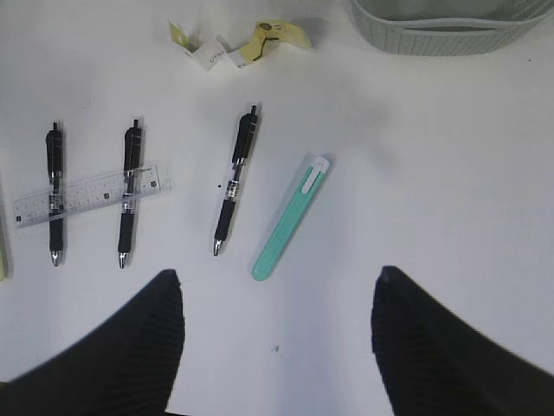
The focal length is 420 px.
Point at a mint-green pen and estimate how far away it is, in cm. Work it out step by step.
Pixel: (314, 175)
Edges: (256, 280), (324, 158)
Span in the image = sqrt((324 - 256)^2 + (280 - 158)^2) = 140 px
Actual span: about 12.8 cm
Depth = focal length * actual span / span in the image = 420 * 12.8 / 140 = 38.4 cm
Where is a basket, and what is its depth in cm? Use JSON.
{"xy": [424, 28], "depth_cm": 29.5}
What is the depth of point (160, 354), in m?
0.10
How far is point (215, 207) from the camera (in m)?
0.41
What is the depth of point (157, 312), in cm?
9.6
